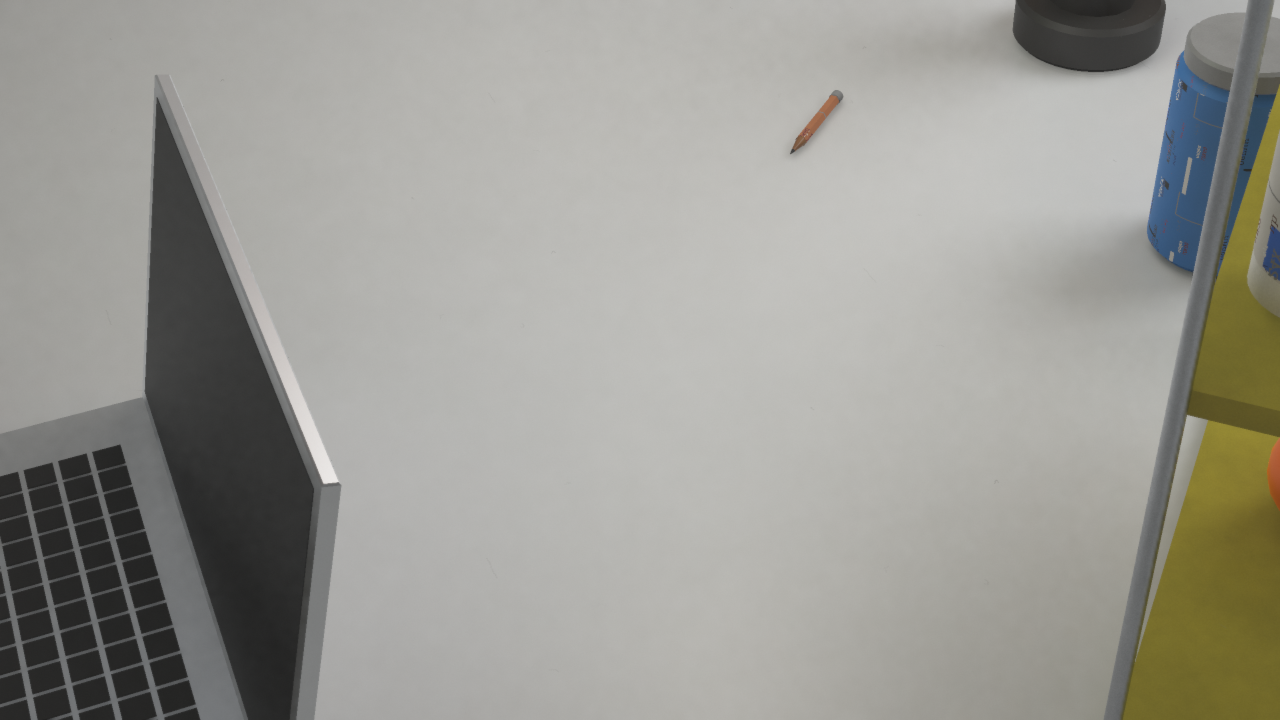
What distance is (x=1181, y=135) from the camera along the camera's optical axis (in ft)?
3.764

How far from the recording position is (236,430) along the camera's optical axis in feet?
2.874

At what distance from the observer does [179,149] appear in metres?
0.947

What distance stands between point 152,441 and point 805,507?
37.1 cm

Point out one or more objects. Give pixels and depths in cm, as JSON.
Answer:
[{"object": "pencil", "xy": [817, 120], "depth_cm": 133.0}]

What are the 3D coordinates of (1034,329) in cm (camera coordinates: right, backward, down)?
(24.0, -115.5, -1.9)

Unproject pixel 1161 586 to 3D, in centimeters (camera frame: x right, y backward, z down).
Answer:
(26.7, -97.0, 11.6)

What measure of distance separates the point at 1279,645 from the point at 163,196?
2.008 ft

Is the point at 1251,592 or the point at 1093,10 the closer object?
the point at 1251,592

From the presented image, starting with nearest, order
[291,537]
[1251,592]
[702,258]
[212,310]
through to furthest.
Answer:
[291,537] → [212,310] → [1251,592] → [702,258]

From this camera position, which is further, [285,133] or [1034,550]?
[285,133]

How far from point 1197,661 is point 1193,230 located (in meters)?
0.339

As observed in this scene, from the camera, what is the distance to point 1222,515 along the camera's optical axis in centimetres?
100.9

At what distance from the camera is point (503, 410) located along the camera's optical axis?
110.8cm

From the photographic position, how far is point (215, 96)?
1.389 metres

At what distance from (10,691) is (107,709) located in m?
0.052

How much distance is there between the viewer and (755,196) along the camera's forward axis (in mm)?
1273

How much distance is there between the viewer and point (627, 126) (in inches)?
52.92
